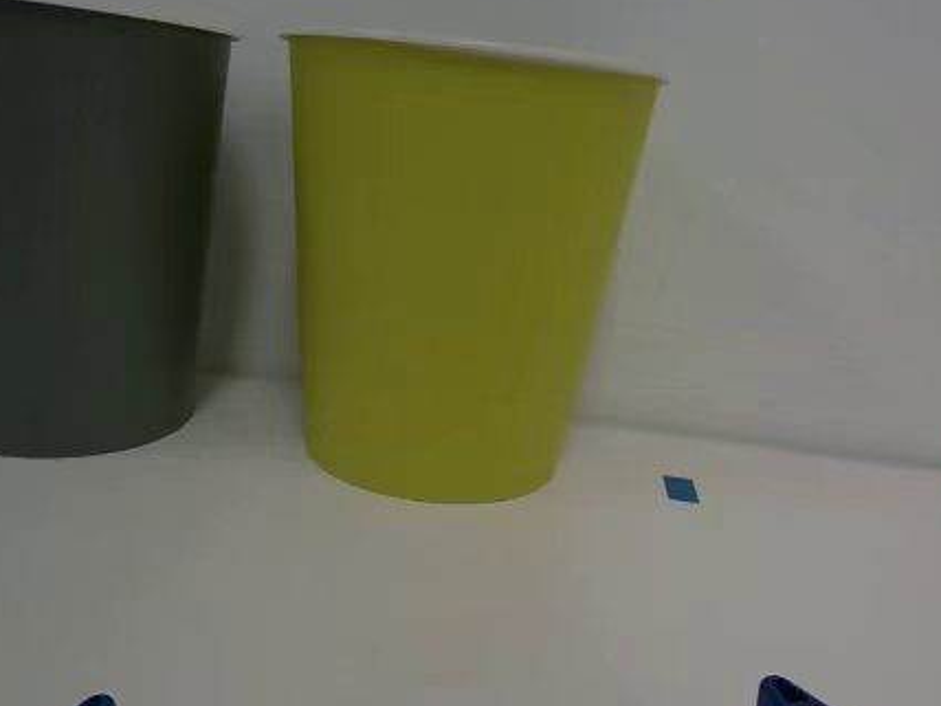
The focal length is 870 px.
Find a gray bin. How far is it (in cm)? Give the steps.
Location: (62, 207)
Endpoints: (27, 454), (73, 10)
Size in the image = √((73 − 27)² + (454 − 10)²) = 446 px
Actual size ≈ 22.6 cm
Distance = focal length × actual size ÷ size in the image = 870 × 22.6 ÷ 446 = 44.1 cm
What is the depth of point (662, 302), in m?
0.594
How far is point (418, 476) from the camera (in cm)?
47.2
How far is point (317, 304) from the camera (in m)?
0.466
